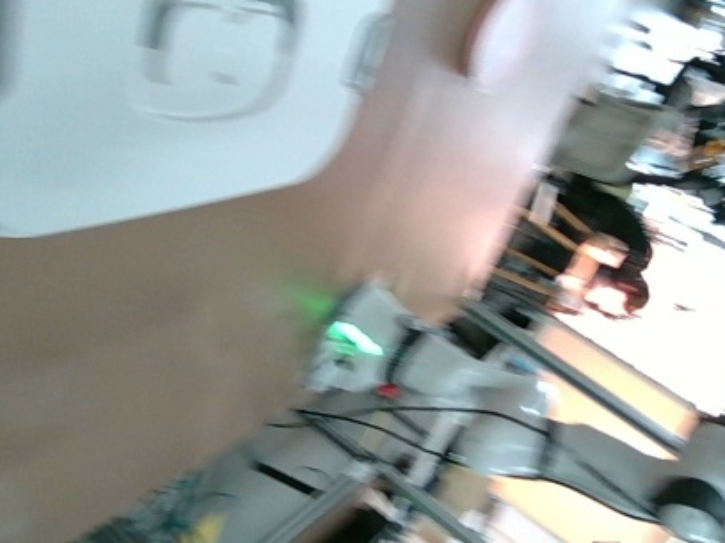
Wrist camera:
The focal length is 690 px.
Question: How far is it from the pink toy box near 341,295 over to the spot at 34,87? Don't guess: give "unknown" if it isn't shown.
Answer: unknown

